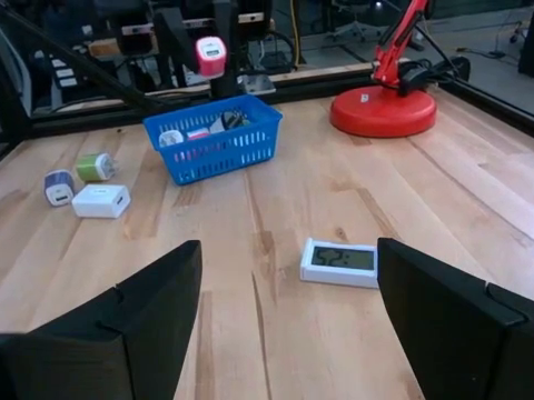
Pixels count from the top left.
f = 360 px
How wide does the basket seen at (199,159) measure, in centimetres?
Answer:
13.9 centimetres.
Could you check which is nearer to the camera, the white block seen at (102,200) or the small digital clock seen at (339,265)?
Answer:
The small digital clock.
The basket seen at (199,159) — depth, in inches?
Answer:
16.2 inches.
